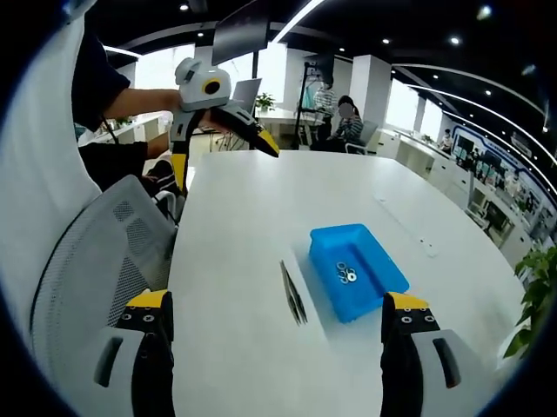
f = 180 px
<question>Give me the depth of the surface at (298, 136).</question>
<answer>Roughly 218 centimeters.</answer>
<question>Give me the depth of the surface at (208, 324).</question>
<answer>Roughly 21 centimeters.</answer>
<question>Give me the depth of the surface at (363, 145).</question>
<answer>Roughly 206 centimeters.</answer>
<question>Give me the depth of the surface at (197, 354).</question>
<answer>Roughly 17 centimeters.</answer>
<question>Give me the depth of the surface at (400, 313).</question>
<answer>Roughly 7 centimeters.</answer>
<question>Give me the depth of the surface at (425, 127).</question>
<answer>Roughly 406 centimeters.</answer>
